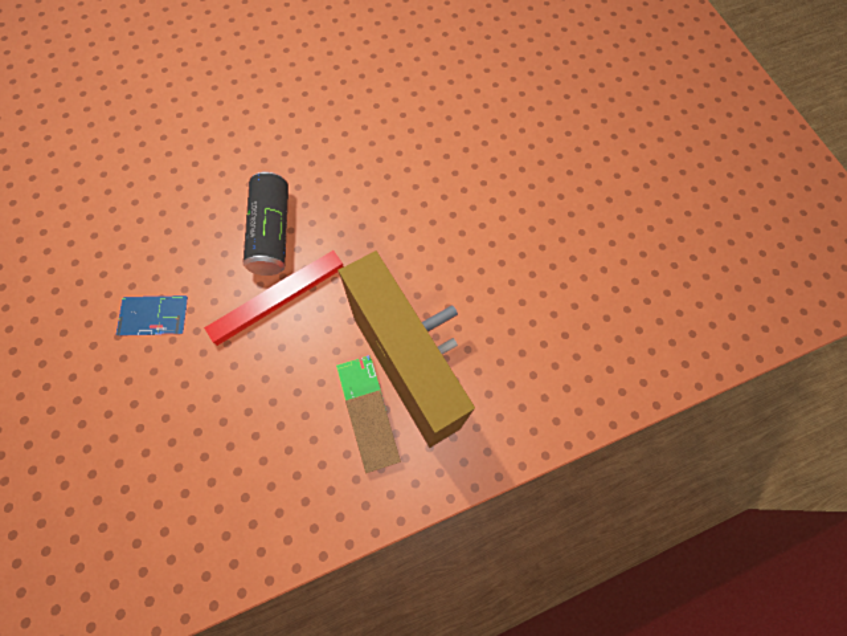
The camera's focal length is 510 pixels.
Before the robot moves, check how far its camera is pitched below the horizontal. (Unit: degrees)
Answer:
70
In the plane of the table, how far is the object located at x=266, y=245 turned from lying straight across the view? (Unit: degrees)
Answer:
87
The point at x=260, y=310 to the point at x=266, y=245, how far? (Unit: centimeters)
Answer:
8
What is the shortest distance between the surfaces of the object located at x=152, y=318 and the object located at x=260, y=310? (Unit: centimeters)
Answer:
3
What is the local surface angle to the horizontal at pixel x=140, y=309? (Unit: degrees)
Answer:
0
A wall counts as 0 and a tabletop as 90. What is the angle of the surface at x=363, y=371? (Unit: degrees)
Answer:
90
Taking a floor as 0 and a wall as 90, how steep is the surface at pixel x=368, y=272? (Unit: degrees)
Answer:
0
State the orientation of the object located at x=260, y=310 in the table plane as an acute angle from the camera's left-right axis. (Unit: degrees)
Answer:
35
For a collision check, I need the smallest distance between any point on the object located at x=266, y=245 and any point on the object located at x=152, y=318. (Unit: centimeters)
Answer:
9
